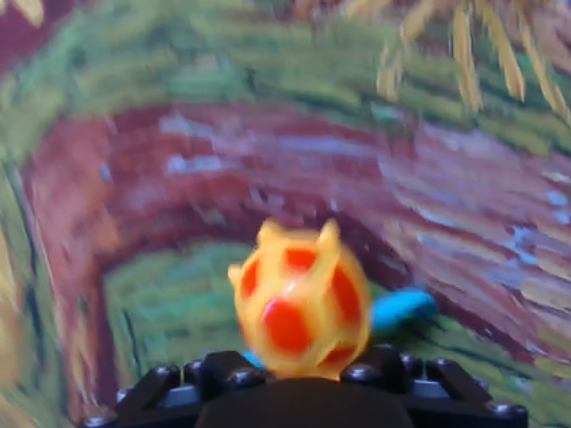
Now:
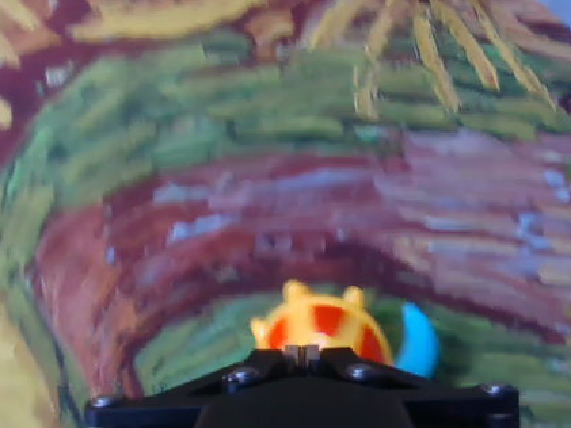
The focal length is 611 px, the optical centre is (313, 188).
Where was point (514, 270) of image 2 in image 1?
[497, 279]
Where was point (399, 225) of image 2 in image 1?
[393, 209]
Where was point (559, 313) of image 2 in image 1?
[530, 334]
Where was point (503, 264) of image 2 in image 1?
[487, 272]
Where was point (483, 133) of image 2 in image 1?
[497, 139]
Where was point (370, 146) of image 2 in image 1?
[383, 126]
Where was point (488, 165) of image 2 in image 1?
[495, 171]
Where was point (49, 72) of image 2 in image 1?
out of view
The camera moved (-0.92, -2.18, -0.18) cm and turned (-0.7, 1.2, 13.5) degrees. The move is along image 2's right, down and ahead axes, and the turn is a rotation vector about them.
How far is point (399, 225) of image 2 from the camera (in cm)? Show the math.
Same point in image 1: (393, 209)
Lens distortion: small
With the camera's turn undone = (393, 209) rotated by (0.7, -1.2, -13.5) degrees = (382, 184)
Shift in y = 184 − 225 = -41 px
Pixels from centre = 184 − 188 = -4 px
Depth = (focal length × move down − pixels from centre × move ahead) / shift = (611 × (-2.18) − (-4) × (-0.18)) / (-41) = (-1331.98 − 0.72) / (-41) = -1332.7 / (-41) = 32.5 cm
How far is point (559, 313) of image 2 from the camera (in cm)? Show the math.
Same point in image 1: (530, 334)
Lens distortion: small
With the camera's turn undone = (530, 334) rotated by (0.7, -1.2, -13.5) degrees = (542, 273)
Shift in y = 273 − 313 = -40 px
Pixels from centre = 273 − 188 = 85 px
Depth = (focal length × move down − pixels from centre × move ahead) / shift = (611 × (-2.18) − 85 × (-0.18)) / (-40) = (-1331.98 − (-15.3)) / (-40) = -1316.68 / (-40) = 32.9 cm
